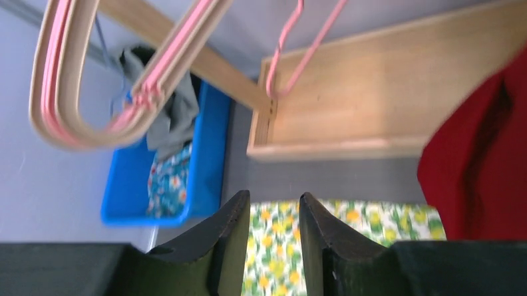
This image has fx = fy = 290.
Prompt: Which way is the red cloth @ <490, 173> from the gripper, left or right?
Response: Right

